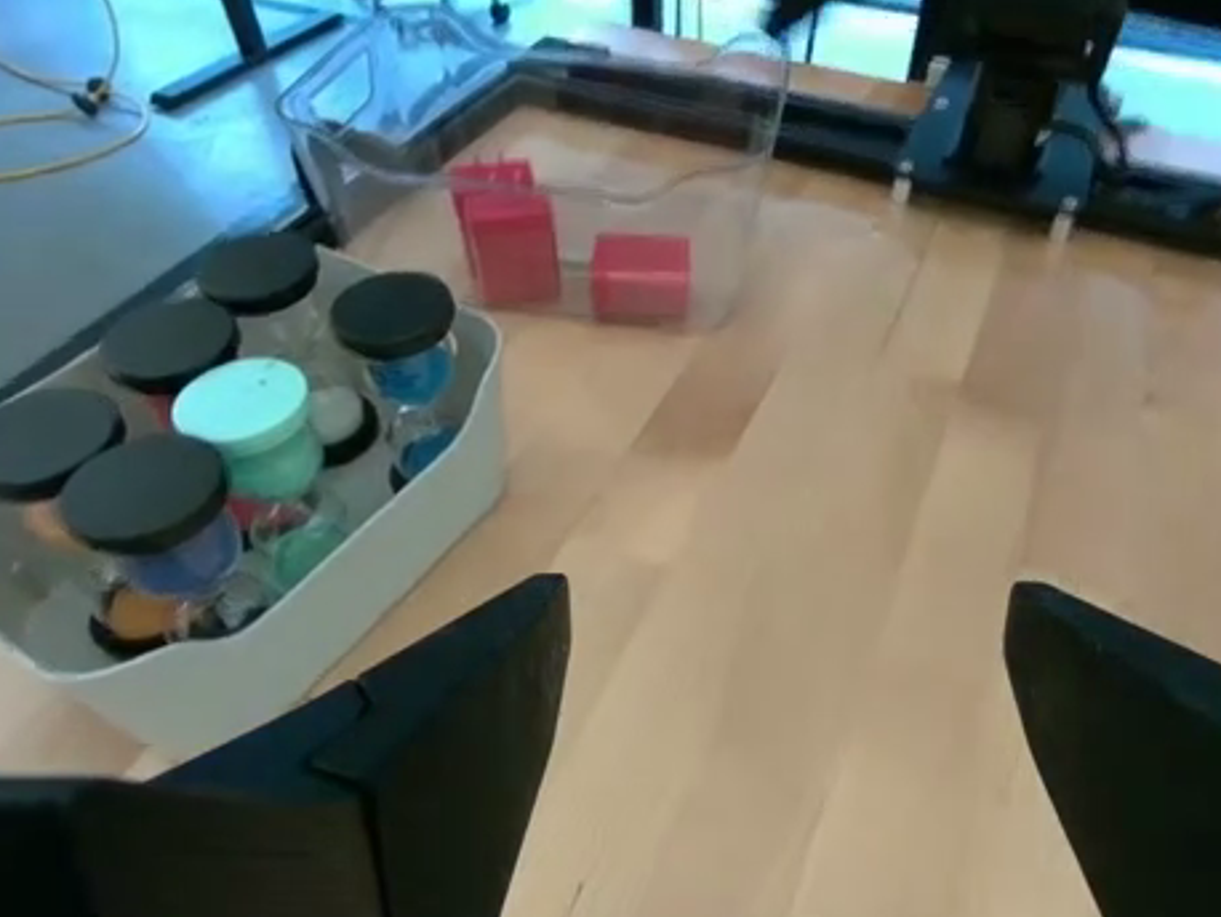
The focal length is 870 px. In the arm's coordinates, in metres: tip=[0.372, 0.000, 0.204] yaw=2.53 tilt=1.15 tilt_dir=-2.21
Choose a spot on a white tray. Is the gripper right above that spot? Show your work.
White tray: pixel (403, 550)
Spot straight below the gripper: below the image
Gap right in the image ~ -0.120 m
Gap up in the image ~ 0.158 m
Image right, in the arm's axes = (cos(yaw), sin(yaw)) = (cos(2.53), sin(2.53)) = (-0.819, 0.574)
Image up, in the arm's axes = (-sin(yaw), cos(yaw)) = (-0.574, -0.819)
Move = gap right * image right + gap up * image up = -0.120 * (-0.819, 0.574) + 0.158 * (-0.574, -0.819) = (0.008, -0.198) m
Goal = tip + move = (0.372, 0.000) + (0.008, -0.198) = (0.380, -0.198) m
Distance to move = sqrt(0.008**2 + (-0.198)**2) = 0.198 m
Lined up (within 0.02 m)? 0.198 >= 0.02, so no
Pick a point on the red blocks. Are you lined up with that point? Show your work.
Red blocks: pixel (505, 230)
Spot straight below the gripper: below the image
Gap right in the image ~ -0.108 m
Gap up in the image ~ 0.349 m
Image right, in the arm's axes = (cos(yaw), sin(yaw)) = (cos(2.53), sin(2.53)) = (-0.819, 0.574)
Image up, in the arm's axes = (-sin(yaw), cos(yaw)) = (-0.574, -0.819)
Move = gap right * image right + gap up * image up = -0.108 * (-0.819, 0.574) + 0.349 * (-0.574, -0.819) = (-0.112, -0.348) m
Goal = tip + move = (0.372, 0.000) + (-0.112, -0.348) = (0.260, -0.348) m
Distance to move = sqrt((-0.112)**2 + (-0.348)**2) = 0.366 m
Lined up (within 0.02 m)? 0.366 >= 0.02, so no
